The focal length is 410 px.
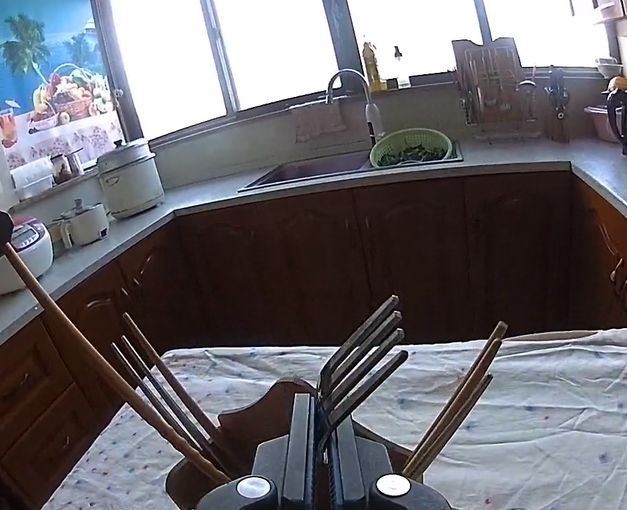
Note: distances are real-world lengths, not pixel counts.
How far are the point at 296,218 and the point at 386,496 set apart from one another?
4.555 feet

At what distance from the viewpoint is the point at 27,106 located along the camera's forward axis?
157.1 centimetres

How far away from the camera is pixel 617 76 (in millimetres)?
1363

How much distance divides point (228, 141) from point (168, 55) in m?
0.720

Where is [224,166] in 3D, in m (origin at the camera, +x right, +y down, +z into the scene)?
(-0.466, -0.471, 2.098)

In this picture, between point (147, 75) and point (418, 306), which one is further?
point (147, 75)

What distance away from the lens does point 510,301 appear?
4.299ft

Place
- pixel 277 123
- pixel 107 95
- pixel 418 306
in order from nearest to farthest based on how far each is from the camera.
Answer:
pixel 418 306, pixel 277 123, pixel 107 95

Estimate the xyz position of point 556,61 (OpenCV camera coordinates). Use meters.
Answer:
(1.122, -0.942, 1.531)

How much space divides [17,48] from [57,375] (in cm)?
165.7

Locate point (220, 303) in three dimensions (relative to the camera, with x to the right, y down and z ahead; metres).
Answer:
(-0.392, 0.199, 1.702)

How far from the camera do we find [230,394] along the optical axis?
0.515m

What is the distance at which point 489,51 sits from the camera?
140.2 centimetres

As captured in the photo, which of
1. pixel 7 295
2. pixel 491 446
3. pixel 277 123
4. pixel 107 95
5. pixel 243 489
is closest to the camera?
pixel 243 489

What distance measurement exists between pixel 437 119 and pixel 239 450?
1.661 meters

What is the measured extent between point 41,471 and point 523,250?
1.630 m

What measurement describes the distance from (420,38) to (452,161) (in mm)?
838

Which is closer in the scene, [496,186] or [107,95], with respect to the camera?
[496,186]

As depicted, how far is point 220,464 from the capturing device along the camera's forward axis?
9.75 inches

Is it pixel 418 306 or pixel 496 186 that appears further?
pixel 418 306

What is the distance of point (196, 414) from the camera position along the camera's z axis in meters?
0.259

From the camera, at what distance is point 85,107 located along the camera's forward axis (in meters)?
1.956

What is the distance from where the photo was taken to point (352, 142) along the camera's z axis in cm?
181.6
